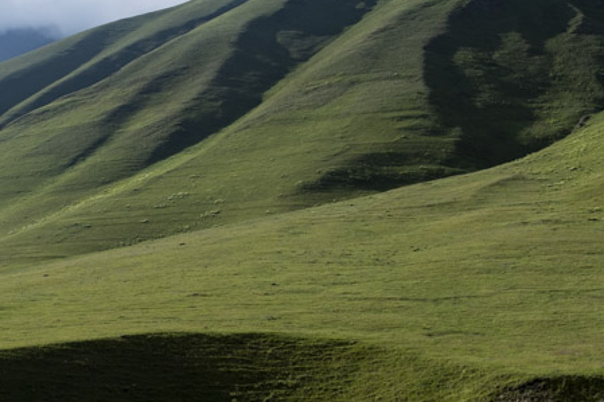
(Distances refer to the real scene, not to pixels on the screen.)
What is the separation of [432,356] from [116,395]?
21.5 metres

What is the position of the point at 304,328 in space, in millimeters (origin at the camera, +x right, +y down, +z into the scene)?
(237, 9988, 66579)

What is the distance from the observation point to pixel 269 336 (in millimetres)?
64407

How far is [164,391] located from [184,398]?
5.16ft

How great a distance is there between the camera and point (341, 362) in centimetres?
6049

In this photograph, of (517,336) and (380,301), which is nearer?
(517,336)

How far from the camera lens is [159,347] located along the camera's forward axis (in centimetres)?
6265

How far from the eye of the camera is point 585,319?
216ft

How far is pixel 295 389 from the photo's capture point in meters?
58.4

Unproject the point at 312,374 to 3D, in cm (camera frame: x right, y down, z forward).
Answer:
(77, 1214, 5967)

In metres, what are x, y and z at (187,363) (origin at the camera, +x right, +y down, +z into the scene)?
(-8.06, 11.58, 60.92)

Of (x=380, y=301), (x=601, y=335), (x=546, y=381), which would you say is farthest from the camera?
(x=380, y=301)

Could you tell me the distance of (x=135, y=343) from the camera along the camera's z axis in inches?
2480

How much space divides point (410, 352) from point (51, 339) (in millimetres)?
26627

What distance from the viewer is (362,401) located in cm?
5609

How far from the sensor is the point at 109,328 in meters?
67.2

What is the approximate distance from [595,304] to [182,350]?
1323 inches

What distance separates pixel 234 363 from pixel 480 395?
18.1m

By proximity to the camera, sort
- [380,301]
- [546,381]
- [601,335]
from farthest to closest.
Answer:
[380,301] → [601,335] → [546,381]

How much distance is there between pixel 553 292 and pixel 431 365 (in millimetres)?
22201

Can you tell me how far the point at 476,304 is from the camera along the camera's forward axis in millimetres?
73690

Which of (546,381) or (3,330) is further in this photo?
(3,330)
